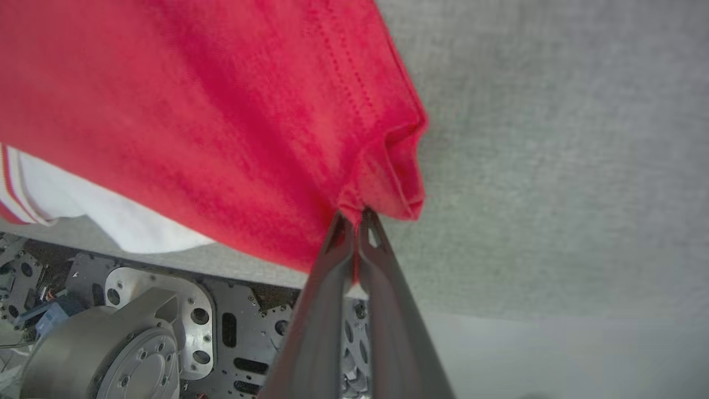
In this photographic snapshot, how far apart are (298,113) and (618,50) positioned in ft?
0.36

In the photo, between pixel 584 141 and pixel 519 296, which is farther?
pixel 519 296

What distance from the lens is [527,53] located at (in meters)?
0.09

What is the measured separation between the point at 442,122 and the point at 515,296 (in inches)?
3.30

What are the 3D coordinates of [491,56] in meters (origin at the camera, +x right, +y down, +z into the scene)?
(0.047, -0.047, 0.090)

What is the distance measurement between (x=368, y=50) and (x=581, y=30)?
0.230 ft

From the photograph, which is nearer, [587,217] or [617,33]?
[617,33]

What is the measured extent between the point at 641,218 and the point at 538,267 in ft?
0.14

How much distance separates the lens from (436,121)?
0.325 feet

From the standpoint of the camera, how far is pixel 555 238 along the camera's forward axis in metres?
0.11

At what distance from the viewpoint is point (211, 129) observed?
4.05 inches

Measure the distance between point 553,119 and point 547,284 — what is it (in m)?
0.07

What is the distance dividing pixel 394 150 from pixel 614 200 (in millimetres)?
88

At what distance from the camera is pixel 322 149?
99 mm

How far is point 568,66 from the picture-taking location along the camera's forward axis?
88mm

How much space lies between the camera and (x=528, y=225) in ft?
0.35

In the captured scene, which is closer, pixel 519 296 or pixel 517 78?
pixel 517 78

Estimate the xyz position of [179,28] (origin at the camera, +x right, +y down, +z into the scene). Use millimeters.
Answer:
(-59, -57, 90)

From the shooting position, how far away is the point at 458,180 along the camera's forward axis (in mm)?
107

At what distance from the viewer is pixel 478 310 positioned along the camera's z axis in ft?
0.40

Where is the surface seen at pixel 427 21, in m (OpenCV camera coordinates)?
(0.025, -0.057, 0.089)
